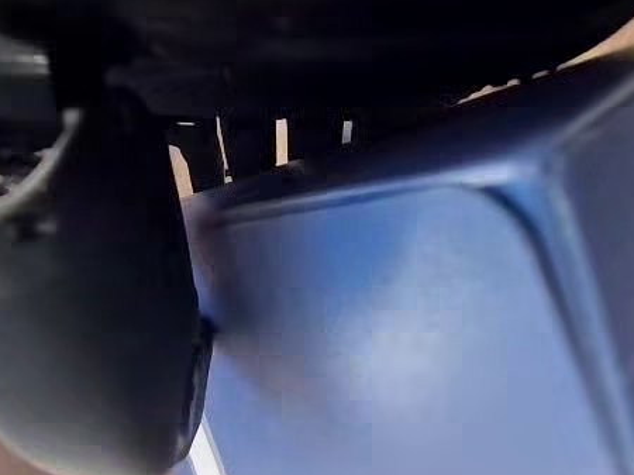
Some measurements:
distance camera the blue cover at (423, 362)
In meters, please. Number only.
0.059
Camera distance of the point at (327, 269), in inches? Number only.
2.6
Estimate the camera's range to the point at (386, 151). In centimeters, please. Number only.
6.6
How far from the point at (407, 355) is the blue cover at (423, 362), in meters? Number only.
0.002
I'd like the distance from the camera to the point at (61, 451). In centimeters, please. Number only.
6.5
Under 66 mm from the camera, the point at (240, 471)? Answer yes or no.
No.
